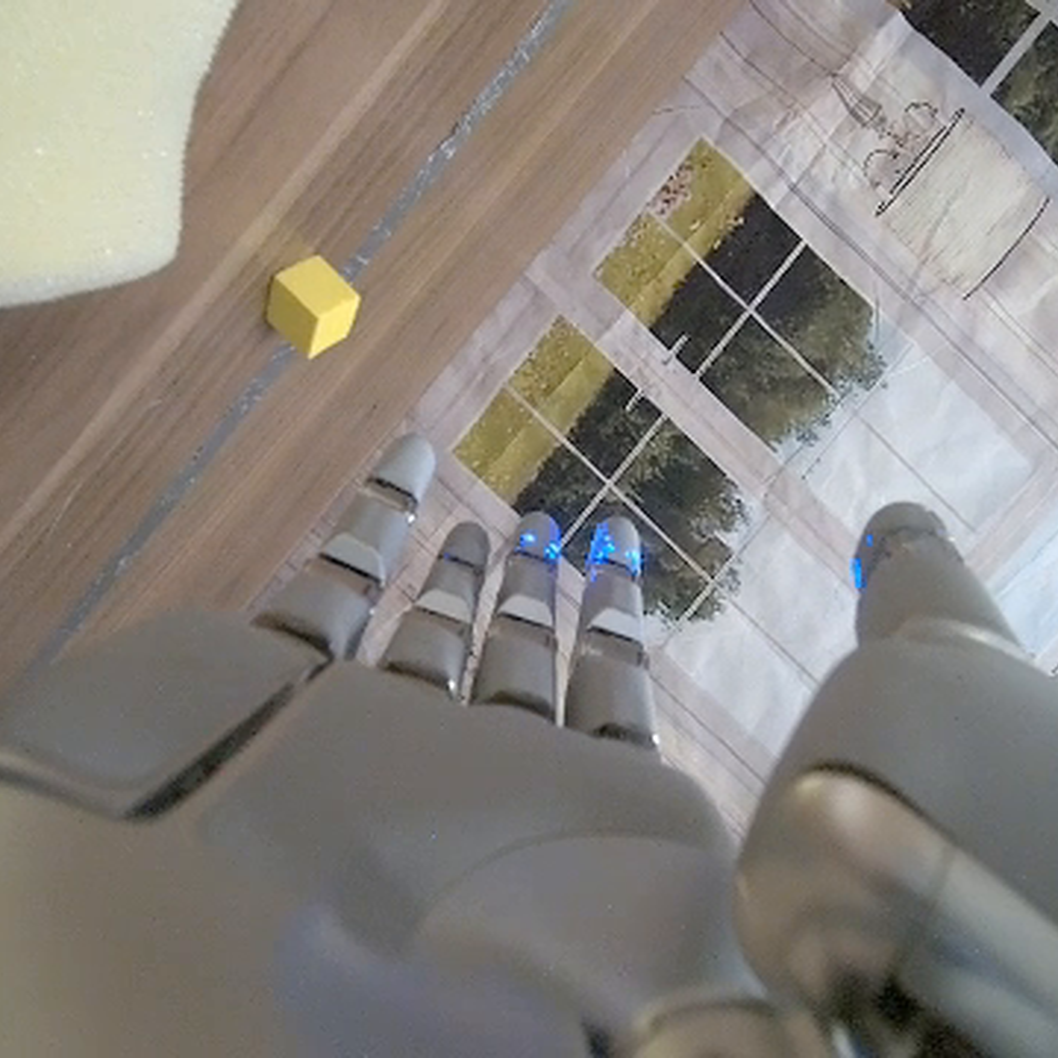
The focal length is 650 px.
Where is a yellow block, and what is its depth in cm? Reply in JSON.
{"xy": [315, 298], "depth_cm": 28.5}
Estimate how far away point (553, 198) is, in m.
0.513
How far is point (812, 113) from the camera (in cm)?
58.4
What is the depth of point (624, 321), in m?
0.594
